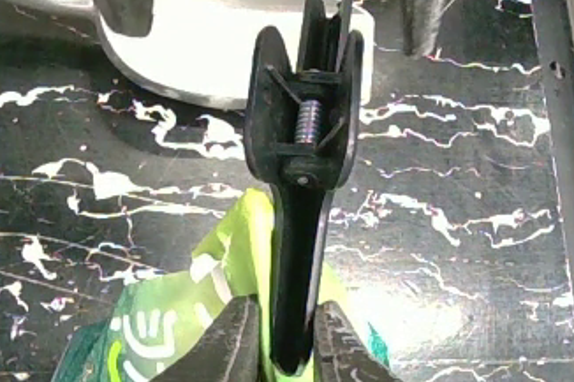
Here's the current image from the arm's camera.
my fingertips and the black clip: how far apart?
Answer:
Straight-line range from the fingertips to the black clip: 1.7 inches.
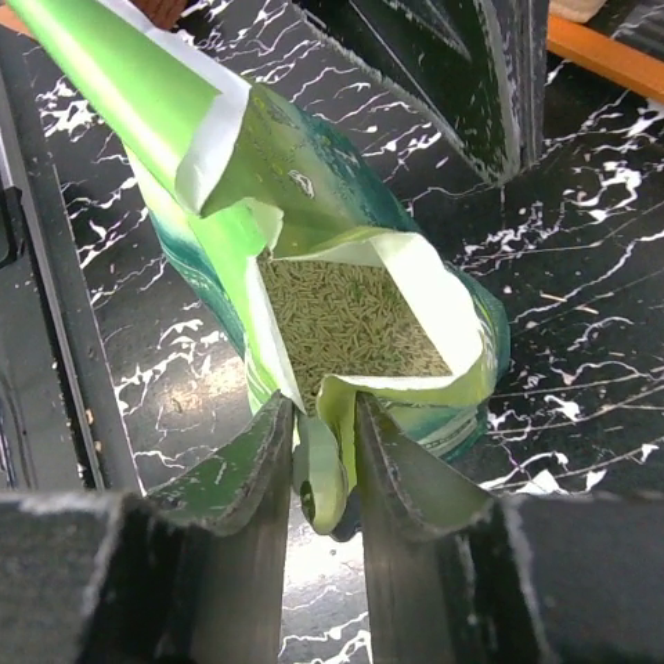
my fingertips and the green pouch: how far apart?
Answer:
Straight-line range from the fingertips to the green pouch: 1.4 inches.
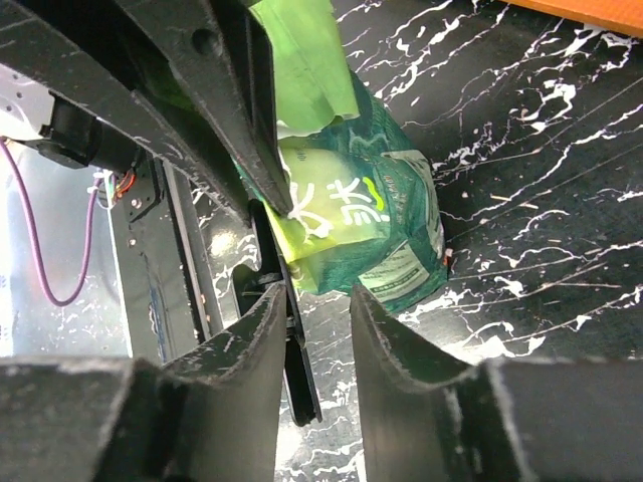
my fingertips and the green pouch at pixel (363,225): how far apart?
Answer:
Straight-line range from the fingertips to the green pouch at pixel (363,225): 2.5 inches.
